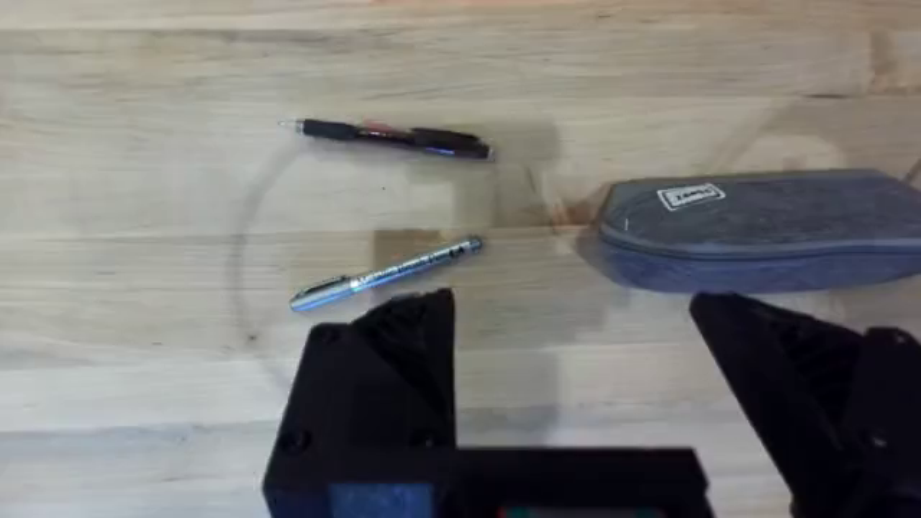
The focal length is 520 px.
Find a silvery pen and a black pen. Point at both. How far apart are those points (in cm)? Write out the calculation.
Silvery pen: pixel (386, 274), depth ≈ 37.5 cm
Black pen: pixel (392, 137), depth ≈ 36.1 cm
Difference across the image ≈ 9.4 cm
Depth difference = 37.5 − 36.1 = 1.4 cm
Straight-line distance = √(difference across the image² + depth difference²) = √(9.4² + 1.4²) = 9.5 cm
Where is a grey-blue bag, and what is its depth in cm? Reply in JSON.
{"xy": [763, 232], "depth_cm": 30.0}
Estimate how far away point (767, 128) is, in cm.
38.4
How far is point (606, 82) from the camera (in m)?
0.37
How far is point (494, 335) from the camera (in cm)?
39.2
